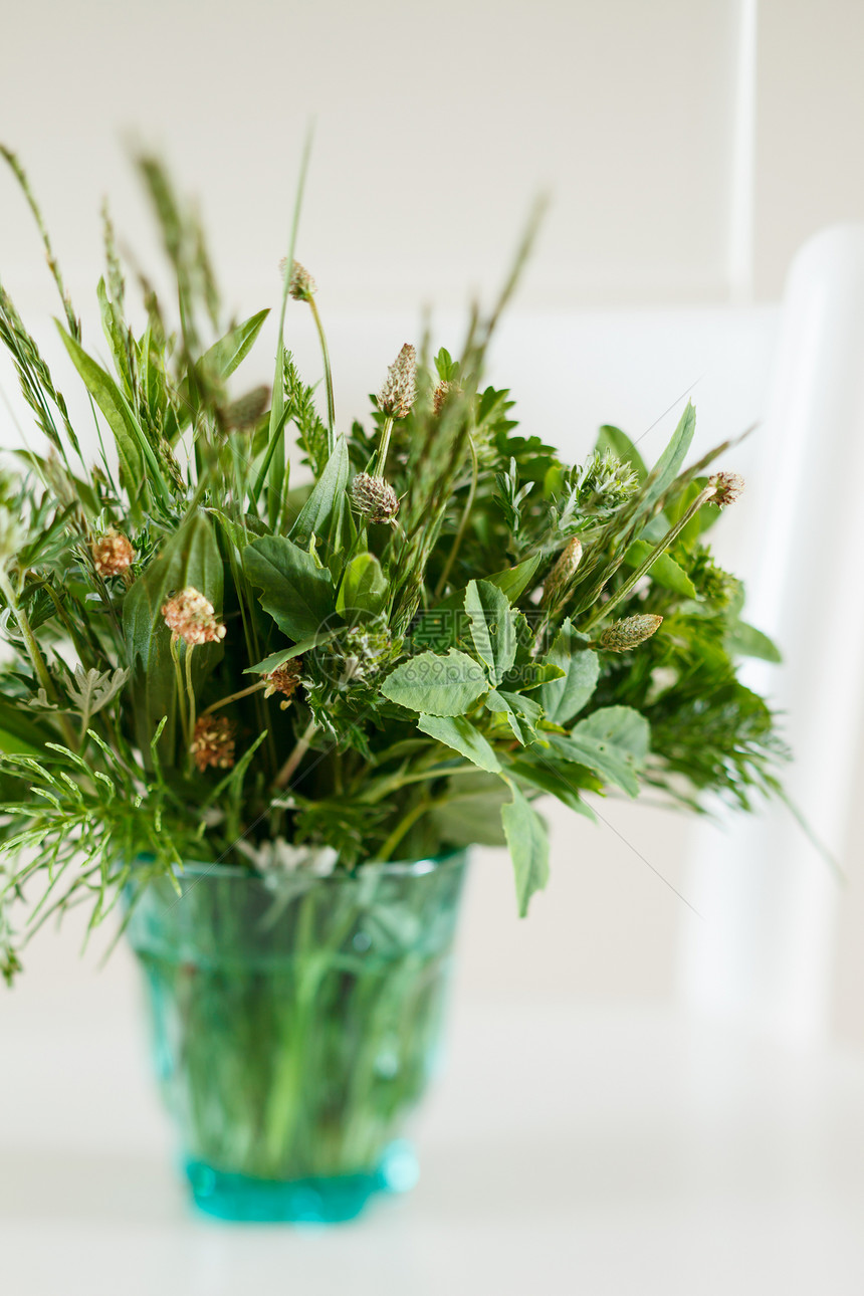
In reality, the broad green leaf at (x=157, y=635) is 2 centimeters wide.
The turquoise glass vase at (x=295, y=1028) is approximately 9 centimeters in width.
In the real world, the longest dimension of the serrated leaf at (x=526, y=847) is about 3 centimeters.
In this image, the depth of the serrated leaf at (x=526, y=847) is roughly 29 centimeters.
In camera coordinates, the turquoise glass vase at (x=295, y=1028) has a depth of 35 centimeters.
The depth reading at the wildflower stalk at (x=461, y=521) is 29 centimeters.
